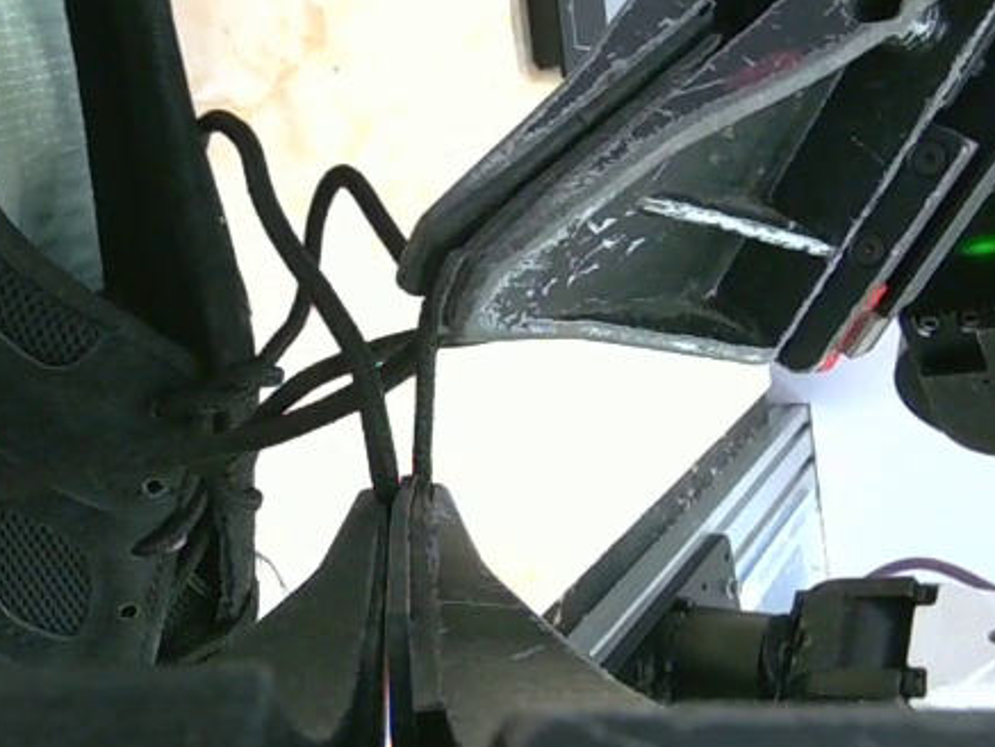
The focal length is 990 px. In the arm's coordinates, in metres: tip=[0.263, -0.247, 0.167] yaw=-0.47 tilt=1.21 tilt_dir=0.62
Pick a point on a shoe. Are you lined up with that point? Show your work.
Shoe: pixel (10, 431)
Where the gripper would land if lowered vertically: (169, 503)
Gap right in the picture ≈ -0.026 m
Gap up in the picture ≈ 0.013 m
Picture right, in the arm's axes = (cos(yaw), sin(yaw)) = (cos(-0.47), sin(-0.47)) = (0.892, -0.453)
Picture up, in the arm's axes = (-sin(yaw), cos(yaw)) = (0.453, 0.892)
Move = gap right * picture right + gap up * picture up = -0.026 * (0.892, -0.453) + 0.013 * (0.453, 0.892) = (-0.017, 0.023) m
New position = tip + move = (0.263, -0.247) + (-0.017, 0.023) = (0.246, -0.224) m
Length of the move = sqrt((-0.017)^2 + 0.023^2) = 0.029 m
Lined up (within 0.02 m)? 0.029 >= 0.02, so no
